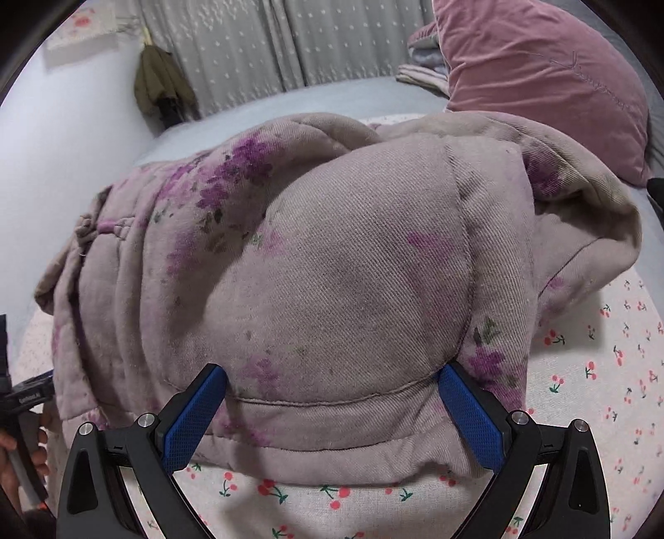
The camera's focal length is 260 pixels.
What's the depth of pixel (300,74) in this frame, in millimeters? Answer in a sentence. The camera is separated from pixel (300,74) by 1451 millimetres.
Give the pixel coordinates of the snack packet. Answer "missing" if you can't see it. missing
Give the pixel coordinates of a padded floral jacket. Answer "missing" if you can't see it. (332,269)
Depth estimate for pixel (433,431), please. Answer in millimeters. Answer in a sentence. Pixel (433,431) sits 84 millimetres from the camera.
